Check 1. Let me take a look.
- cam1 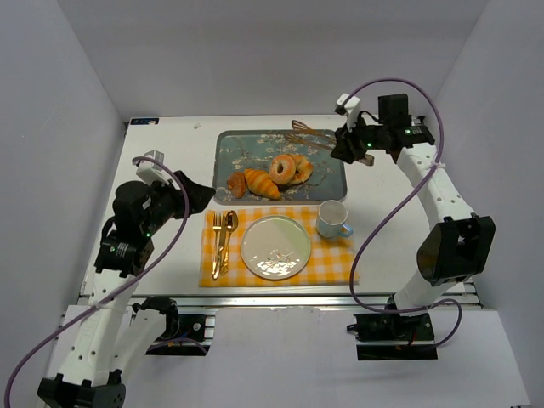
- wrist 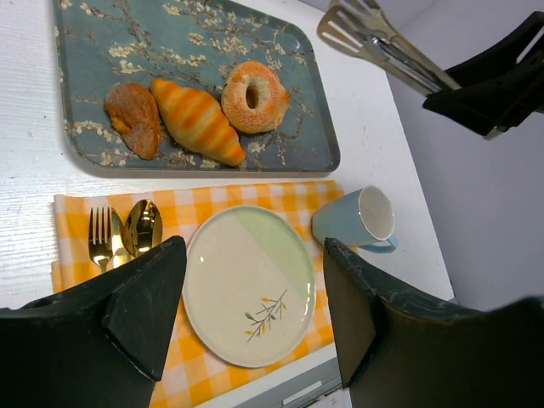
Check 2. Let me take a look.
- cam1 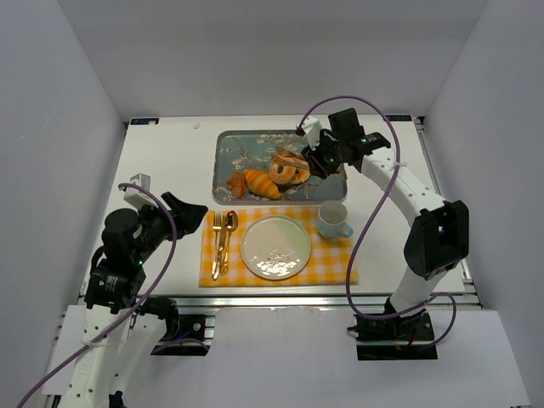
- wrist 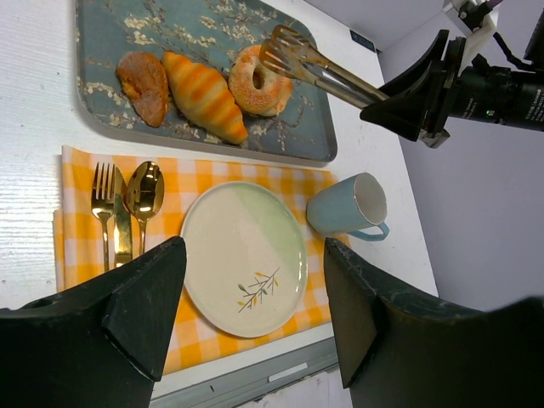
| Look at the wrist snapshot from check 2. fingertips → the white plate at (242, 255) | 31.0 cm |
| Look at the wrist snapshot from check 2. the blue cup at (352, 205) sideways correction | 12.9 cm to the right |
